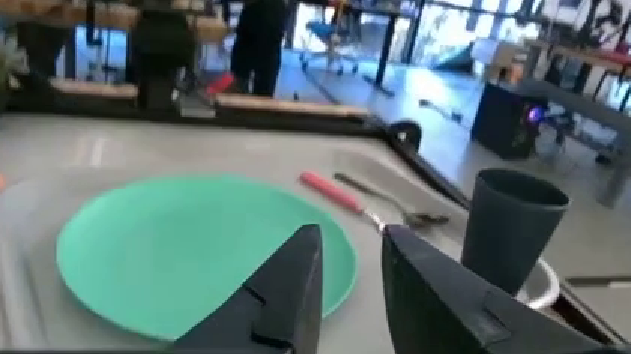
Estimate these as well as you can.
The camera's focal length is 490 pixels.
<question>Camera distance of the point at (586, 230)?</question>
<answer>I'd say 263.5cm.</answer>
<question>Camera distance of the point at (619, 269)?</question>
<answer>I'd say 227.9cm.</answer>
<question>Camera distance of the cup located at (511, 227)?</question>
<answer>I'd say 39.8cm.</answer>
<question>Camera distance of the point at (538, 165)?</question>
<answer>I'd say 346.5cm.</answer>
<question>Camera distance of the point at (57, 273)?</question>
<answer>I'd say 41.6cm.</answer>
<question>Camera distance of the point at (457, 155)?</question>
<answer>I'd say 344.9cm.</answer>
